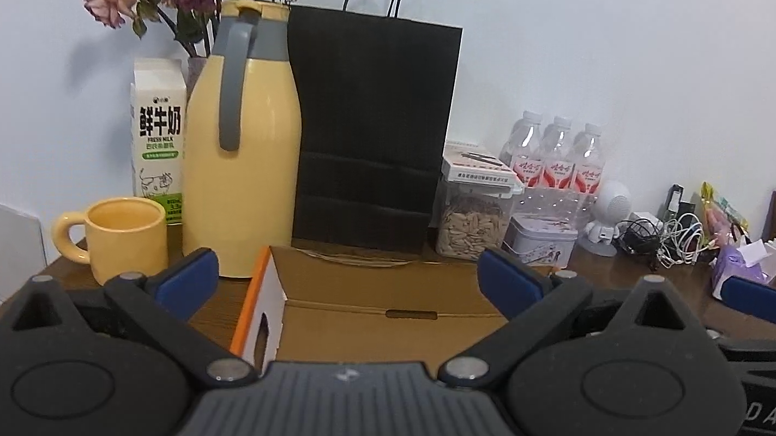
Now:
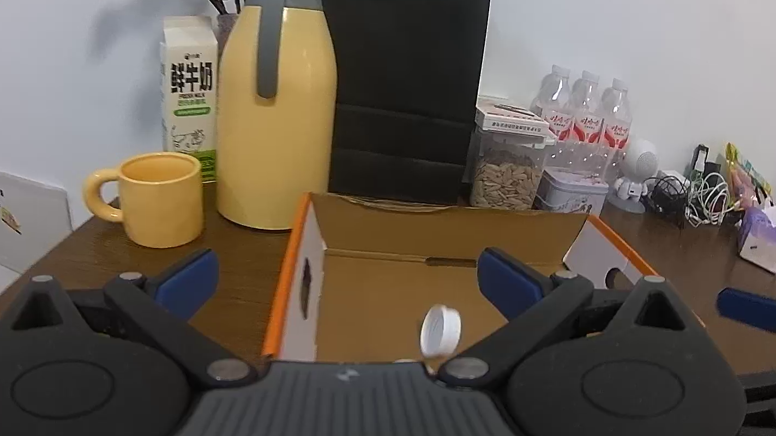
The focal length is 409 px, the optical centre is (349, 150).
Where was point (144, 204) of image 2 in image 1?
[110, 250]
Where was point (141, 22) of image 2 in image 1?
[115, 57]
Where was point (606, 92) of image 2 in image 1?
[578, 136]
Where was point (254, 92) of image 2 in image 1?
[217, 144]
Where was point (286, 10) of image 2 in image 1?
[250, 62]
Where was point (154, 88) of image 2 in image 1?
[125, 127]
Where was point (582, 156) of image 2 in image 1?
[552, 202]
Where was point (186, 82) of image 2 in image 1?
[155, 126]
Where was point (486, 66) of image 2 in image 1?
[455, 113]
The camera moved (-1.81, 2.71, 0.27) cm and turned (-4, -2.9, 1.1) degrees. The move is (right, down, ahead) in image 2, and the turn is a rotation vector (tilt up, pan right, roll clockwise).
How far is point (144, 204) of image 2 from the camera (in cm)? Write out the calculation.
Same point in image 1: (110, 250)
Lens distortion: too large to triangulate
Depth ≈ 37.0 cm
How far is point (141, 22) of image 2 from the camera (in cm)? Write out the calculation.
Same point in image 1: (115, 57)
Lens distortion: too large to triangulate
Depth ≈ 65.2 cm
